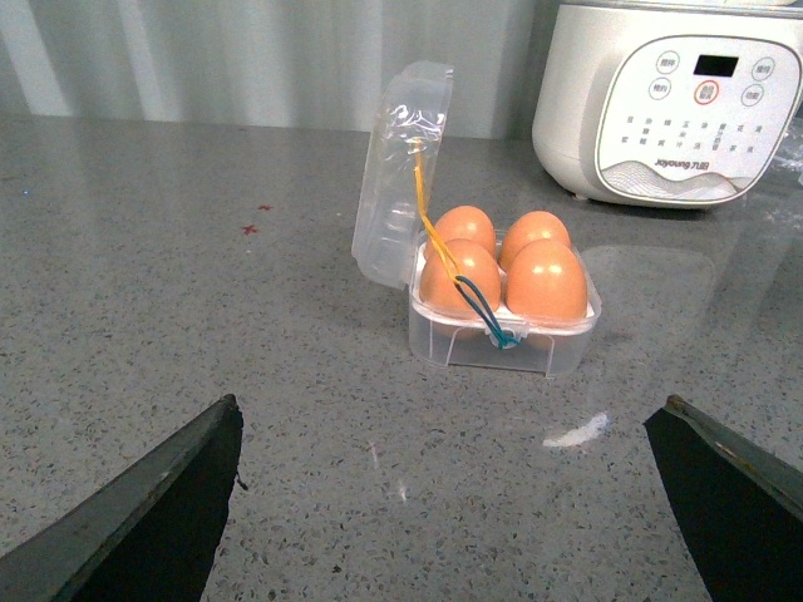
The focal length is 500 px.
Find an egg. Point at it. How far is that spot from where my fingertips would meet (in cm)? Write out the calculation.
Where the fingertips would meet: pixel (444, 414), depth ≈ 10.2 cm
Egg: pixel (536, 225), depth ≈ 28.6 cm
Forward = object depth - fingertip depth = 28.6 - 10.2 = 18.4 cm
Right of the fingertips ≈ 6.9 cm
Down from the fingertips ≈ -6.9 cm
Total distance = √(forward² + right² + down²) = √(18.4² + 6.9² + (-6.9)²) = 20.8 cm
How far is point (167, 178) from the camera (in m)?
0.496
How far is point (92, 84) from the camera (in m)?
0.664
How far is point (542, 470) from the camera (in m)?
0.211
